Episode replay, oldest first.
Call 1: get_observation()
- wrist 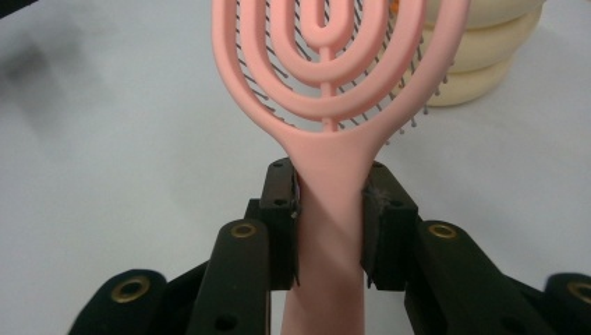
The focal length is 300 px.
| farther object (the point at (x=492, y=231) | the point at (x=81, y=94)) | The point at (x=81, y=94) |
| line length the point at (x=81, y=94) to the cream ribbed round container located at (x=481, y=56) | 32.9 centimetres |
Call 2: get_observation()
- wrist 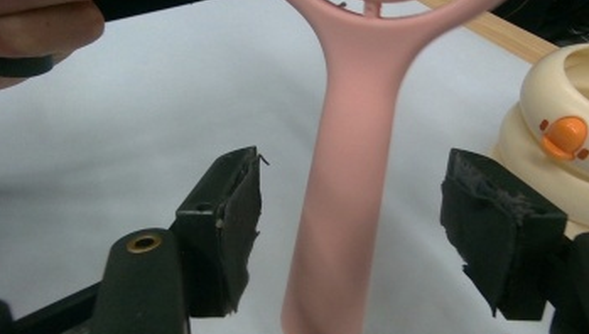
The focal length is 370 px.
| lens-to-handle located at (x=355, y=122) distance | 10.5 centimetres |
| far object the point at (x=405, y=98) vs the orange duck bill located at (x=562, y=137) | The point at (x=405, y=98) |
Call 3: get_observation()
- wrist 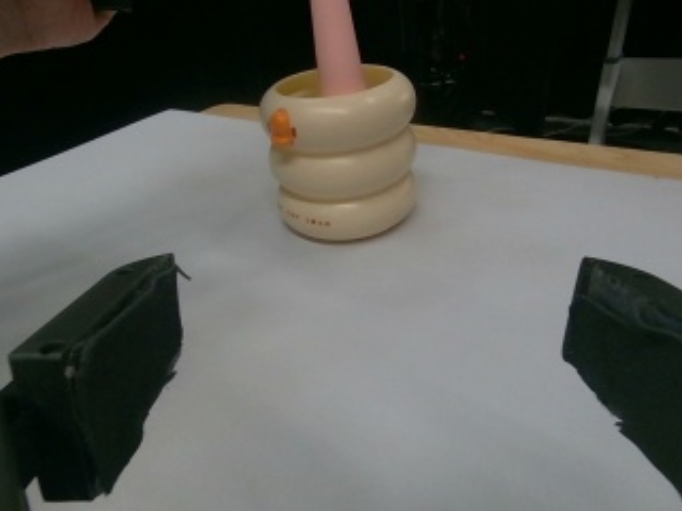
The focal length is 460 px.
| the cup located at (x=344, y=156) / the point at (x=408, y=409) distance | 15.4 centimetres |
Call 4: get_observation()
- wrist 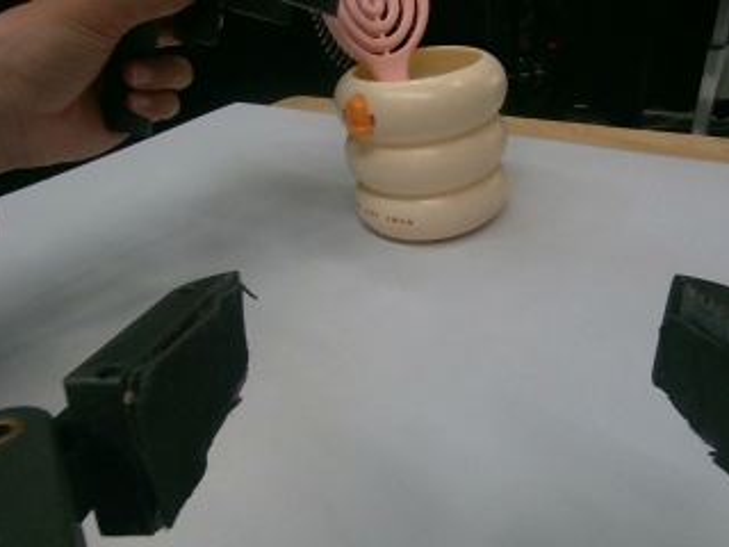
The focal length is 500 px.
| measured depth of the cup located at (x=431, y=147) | 27.3 centimetres |
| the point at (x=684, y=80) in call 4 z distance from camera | 158.5 centimetres |
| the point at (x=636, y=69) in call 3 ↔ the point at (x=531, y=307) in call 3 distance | 151.6 centimetres |
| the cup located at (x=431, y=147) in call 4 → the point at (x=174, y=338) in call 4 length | 22.6 centimetres |
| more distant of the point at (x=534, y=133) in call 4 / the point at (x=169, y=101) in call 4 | The point at (x=534, y=133) in call 4 |
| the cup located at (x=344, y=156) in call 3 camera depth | 28.4 centimetres |
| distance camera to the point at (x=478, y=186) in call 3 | 36.8 centimetres |
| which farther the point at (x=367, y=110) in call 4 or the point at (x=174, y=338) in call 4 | The point at (x=367, y=110) in call 4 |
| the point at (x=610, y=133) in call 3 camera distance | 171.5 centimetres |
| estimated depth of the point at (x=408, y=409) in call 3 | 20.4 centimetres |
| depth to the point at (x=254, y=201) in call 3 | 39.0 centimetres |
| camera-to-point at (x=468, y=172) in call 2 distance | 8.7 centimetres |
